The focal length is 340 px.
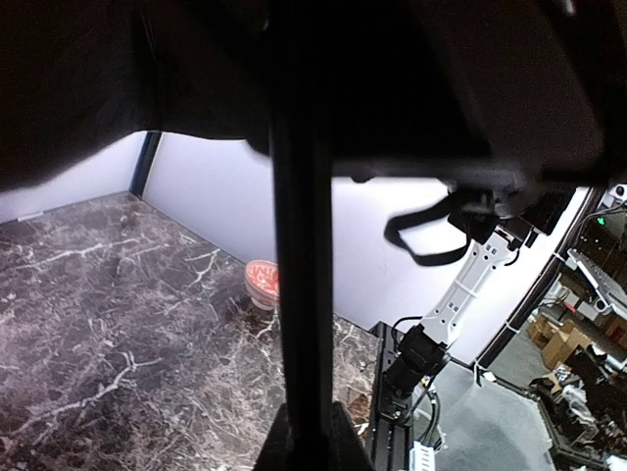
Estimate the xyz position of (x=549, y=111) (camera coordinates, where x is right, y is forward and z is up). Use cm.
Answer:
(3.4, 3.6, 1.7)

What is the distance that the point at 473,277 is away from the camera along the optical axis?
43.6 centimetres

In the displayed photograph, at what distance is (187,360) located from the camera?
42.7cm

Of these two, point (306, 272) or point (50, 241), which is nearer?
point (306, 272)

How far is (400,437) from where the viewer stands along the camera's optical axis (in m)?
0.46

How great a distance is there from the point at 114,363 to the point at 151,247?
30.2cm

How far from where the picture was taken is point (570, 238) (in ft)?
1.95

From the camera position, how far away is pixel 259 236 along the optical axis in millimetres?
803

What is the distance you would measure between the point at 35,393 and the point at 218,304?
0.35 metres

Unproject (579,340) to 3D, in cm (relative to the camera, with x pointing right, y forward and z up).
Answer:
(310.9, 280.3, -116.6)

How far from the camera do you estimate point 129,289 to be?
1.603 feet

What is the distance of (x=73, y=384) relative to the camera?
0.30 meters

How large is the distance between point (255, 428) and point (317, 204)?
0.41 meters

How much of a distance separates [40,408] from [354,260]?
661 mm

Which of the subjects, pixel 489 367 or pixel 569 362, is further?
pixel 569 362

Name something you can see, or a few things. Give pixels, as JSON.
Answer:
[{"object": "disc", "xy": [263, 282]}]

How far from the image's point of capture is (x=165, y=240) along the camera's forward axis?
0.67m

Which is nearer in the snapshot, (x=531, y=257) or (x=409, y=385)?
(x=409, y=385)
